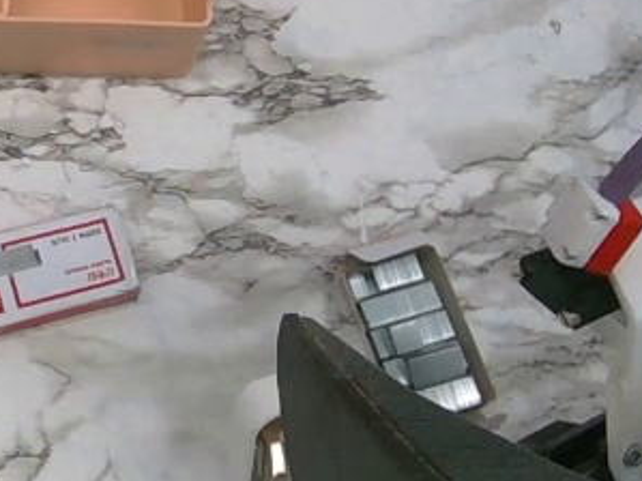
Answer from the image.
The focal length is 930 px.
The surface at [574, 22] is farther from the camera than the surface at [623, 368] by 225 millimeters.
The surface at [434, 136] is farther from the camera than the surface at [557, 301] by 160 millimeters.
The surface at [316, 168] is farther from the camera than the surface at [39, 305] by 76 millimeters.
